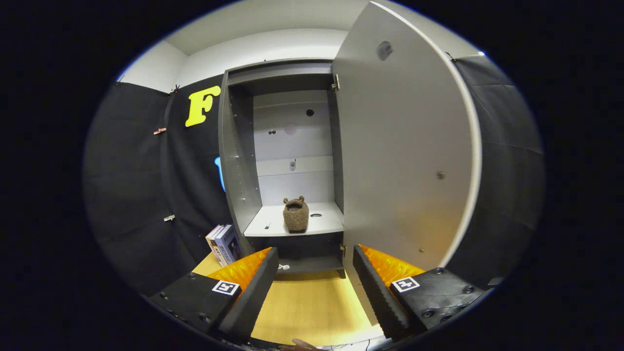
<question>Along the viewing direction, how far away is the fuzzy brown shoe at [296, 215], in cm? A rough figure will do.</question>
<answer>47cm</answer>
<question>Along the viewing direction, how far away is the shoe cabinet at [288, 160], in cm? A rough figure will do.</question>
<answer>69cm</answer>
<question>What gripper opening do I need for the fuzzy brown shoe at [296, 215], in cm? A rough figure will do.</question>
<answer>8cm</answer>
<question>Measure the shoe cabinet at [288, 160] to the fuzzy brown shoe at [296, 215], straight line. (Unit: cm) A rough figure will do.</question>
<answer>32cm</answer>
